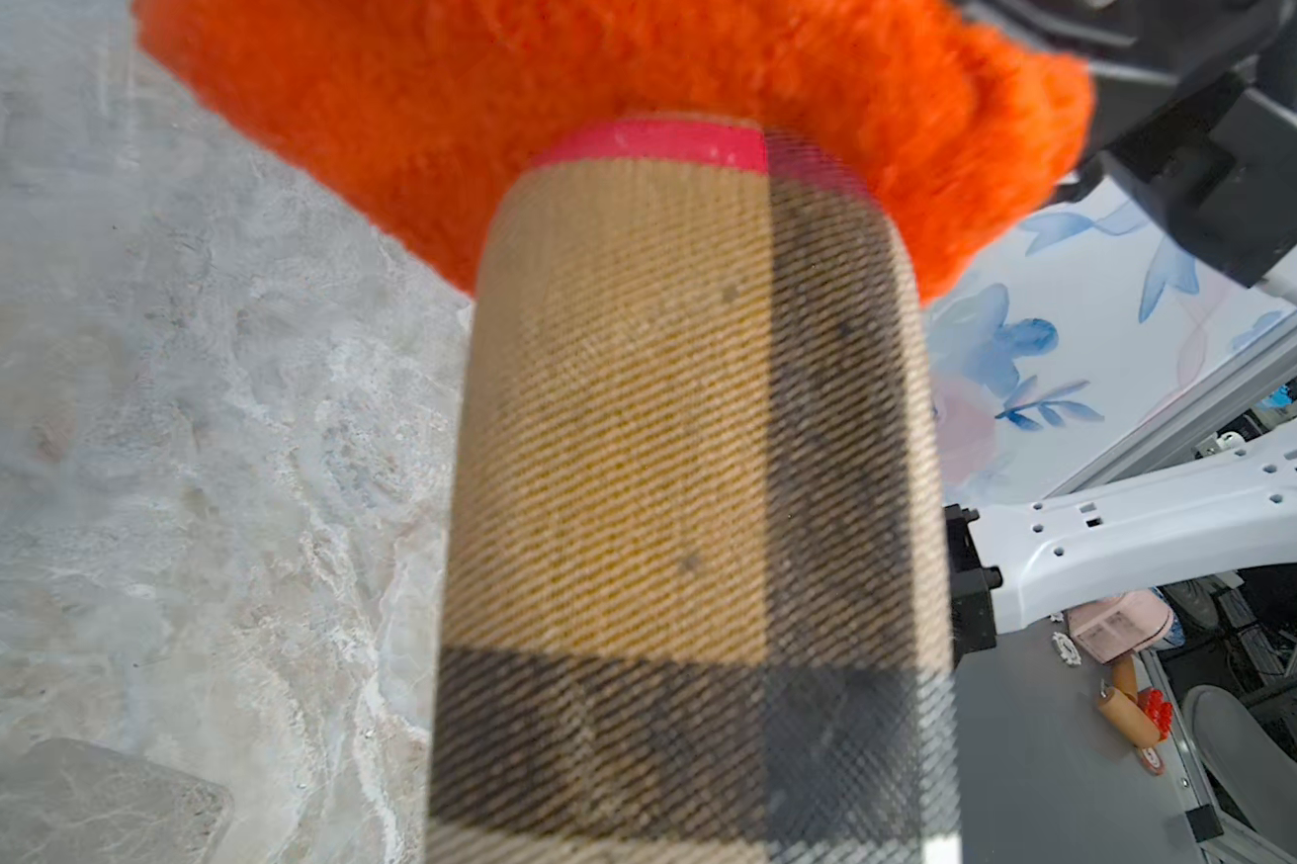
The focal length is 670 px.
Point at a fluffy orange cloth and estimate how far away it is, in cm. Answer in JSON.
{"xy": [580, 46], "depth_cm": 9.0}
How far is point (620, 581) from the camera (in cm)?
6.6
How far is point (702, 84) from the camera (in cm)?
9.2
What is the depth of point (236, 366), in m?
0.387
